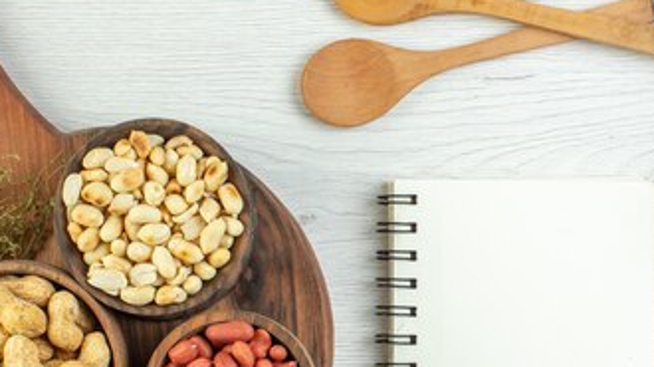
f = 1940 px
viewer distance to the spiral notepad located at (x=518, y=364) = 92.9 cm
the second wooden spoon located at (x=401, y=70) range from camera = 93.2 cm
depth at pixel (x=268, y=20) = 94.2 cm
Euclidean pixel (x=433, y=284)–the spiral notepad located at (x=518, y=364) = 5.6 cm
